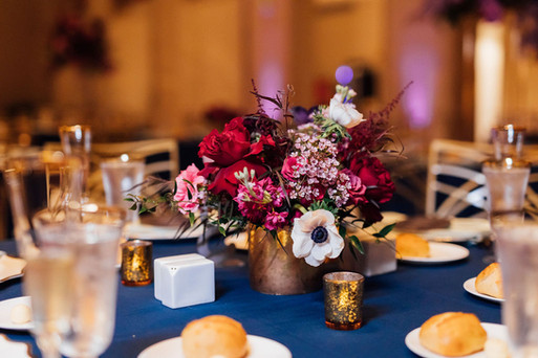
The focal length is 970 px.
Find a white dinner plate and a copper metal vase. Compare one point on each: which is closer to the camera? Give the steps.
White dinner plate: at (160, 231), depth ~ 241.5 cm
Copper metal vase: at (279, 266), depth ~ 191.0 cm
Depths: 191.0 < 241.5
Closer to the camera: copper metal vase
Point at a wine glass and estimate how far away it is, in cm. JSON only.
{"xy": [78, 149], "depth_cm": 219.4}
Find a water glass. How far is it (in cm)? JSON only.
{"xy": [123, 182], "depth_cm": 240.0}
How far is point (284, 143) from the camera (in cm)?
188.4
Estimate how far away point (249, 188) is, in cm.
178.0
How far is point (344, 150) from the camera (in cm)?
190.5
